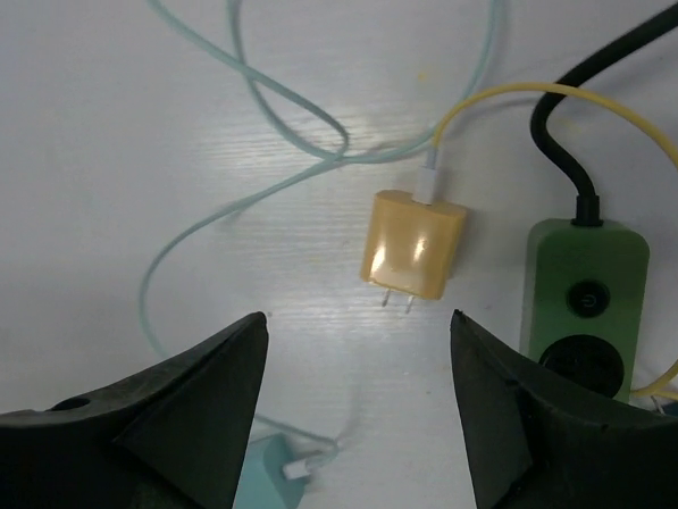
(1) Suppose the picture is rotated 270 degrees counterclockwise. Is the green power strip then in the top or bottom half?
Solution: bottom
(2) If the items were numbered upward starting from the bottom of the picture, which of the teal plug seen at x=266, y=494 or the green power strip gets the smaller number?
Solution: the teal plug
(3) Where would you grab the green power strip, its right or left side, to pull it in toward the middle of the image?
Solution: left
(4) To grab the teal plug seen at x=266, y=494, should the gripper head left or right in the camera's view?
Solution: left
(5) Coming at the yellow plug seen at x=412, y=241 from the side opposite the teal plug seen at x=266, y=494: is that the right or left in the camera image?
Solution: right
